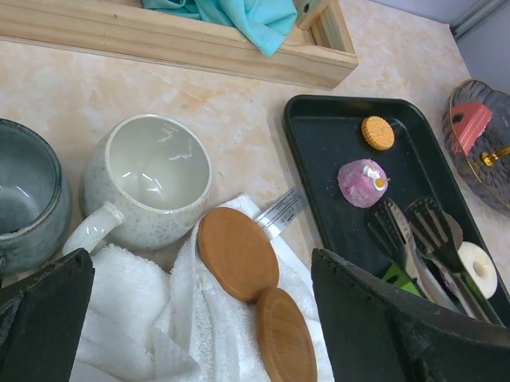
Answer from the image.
(1) Would a robot be mistaken if it reported that the orange biscuit appears right of the white mug in the camera image?
Solution: no
(2) Would pushing the white mug to the right, as seen from the camera, move it toward the orange biscuit?
Solution: yes
